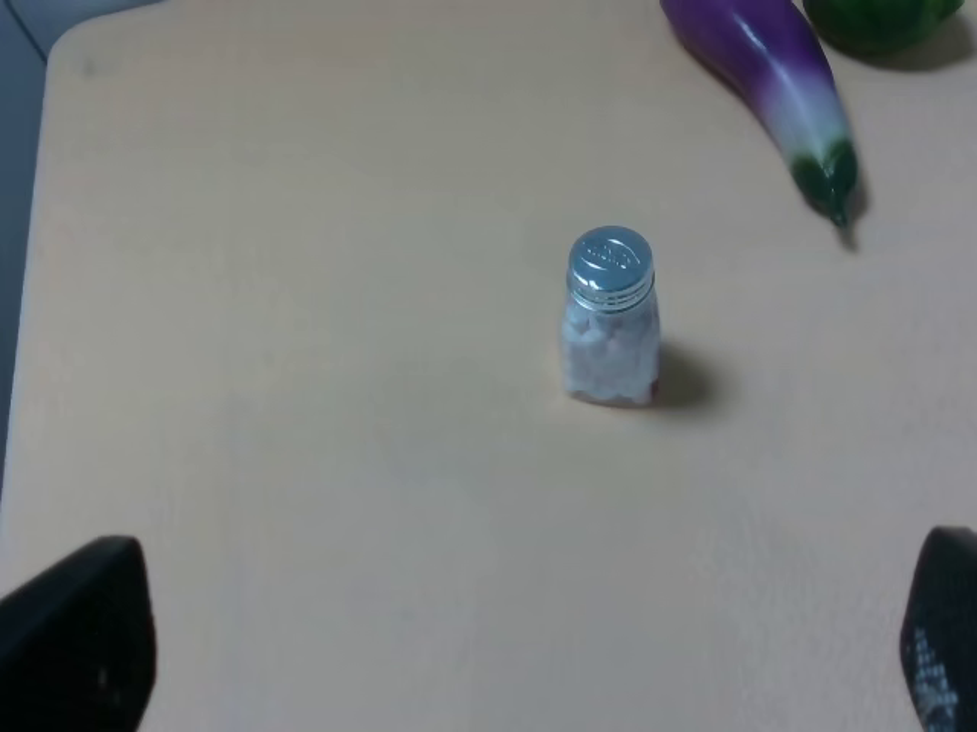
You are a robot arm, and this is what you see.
- Before I do anything, I need to know how wide the bottle is. Give it in centimeters.
= 3.5
- Camera-to-bottle range in centimeters?
= 34.5
- Estimate the real-world distance between the eggplant at pixel (760, 46) and the bottle at pixel (612, 328). Give it in centimeters.
= 19.8
